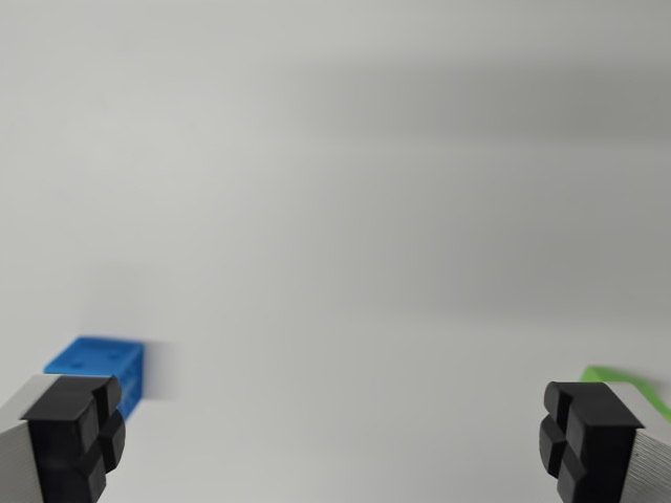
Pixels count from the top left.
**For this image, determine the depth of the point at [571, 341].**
~17.2 inches.

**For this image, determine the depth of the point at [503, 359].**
~17.4 inches.

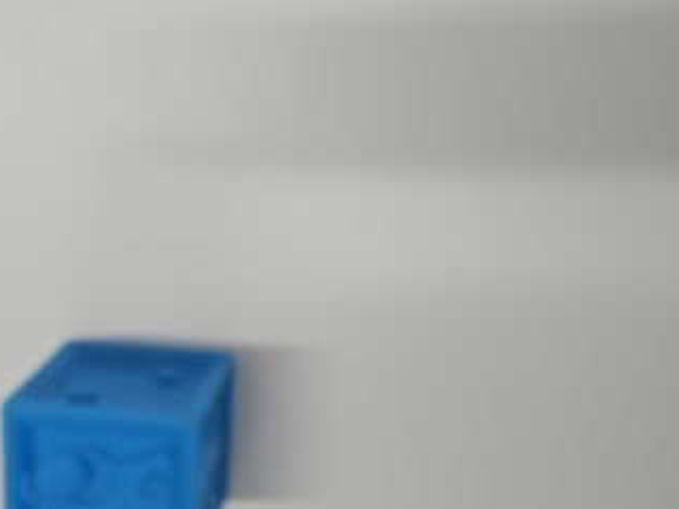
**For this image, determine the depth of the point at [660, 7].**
~12.2 inches.

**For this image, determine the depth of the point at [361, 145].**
~12.9 inches.

